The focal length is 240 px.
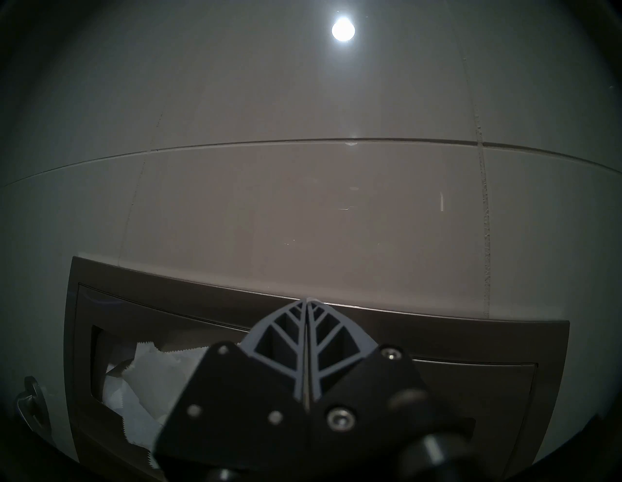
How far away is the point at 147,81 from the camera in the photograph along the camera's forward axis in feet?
0.844

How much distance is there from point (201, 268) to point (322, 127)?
14.7cm

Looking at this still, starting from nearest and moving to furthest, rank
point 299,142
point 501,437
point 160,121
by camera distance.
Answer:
point 501,437 → point 299,142 → point 160,121

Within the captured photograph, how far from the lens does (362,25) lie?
0.652ft

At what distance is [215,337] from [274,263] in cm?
6.7

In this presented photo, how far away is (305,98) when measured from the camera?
19.3 centimetres

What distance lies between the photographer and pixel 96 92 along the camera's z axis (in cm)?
29.4

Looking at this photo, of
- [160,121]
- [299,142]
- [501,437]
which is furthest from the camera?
[160,121]

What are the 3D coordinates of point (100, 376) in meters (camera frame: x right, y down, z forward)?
(-0.210, 0.139, 0.192)

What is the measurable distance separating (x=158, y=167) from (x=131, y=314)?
0.456 feet

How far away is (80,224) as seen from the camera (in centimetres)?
23.2

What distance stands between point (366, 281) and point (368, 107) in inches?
5.29

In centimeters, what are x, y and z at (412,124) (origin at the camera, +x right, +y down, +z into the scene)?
(7.9, -8.6, 16.7)

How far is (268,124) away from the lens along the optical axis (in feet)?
0.641

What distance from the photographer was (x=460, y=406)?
0.117 metres

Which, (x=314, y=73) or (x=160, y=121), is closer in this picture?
(x=314, y=73)

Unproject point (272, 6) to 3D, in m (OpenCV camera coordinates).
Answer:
(-0.042, -0.280, 0.236)

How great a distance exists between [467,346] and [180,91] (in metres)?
0.341

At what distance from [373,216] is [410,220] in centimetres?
2.4

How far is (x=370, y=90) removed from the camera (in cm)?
18.0

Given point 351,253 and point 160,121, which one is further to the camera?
point 160,121

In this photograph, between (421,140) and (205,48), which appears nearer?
(421,140)

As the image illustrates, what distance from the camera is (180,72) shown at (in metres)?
0.243
